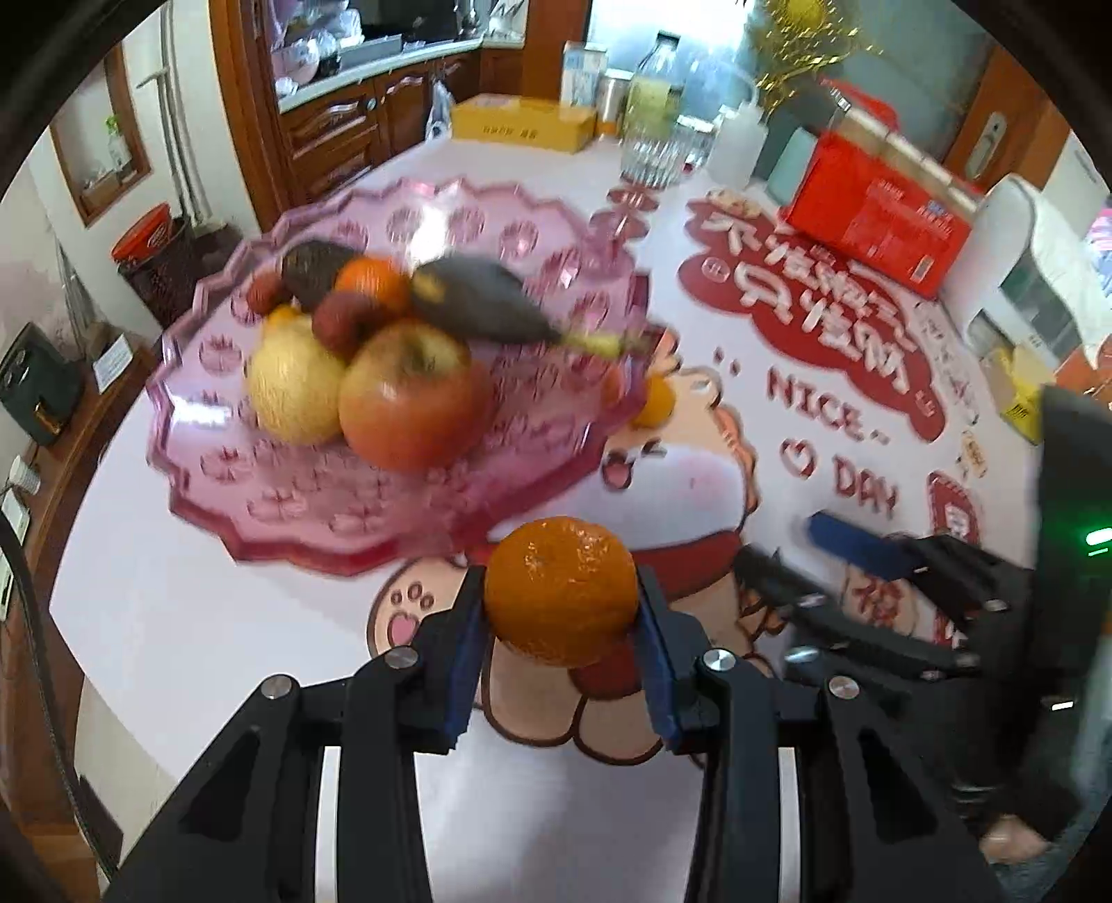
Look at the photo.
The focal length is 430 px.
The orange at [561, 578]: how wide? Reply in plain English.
I'd put it at 0.038 m.
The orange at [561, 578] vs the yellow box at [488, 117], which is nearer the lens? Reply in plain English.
The orange is nearer.
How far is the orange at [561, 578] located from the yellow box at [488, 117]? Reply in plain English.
Best guess: 0.584 m.
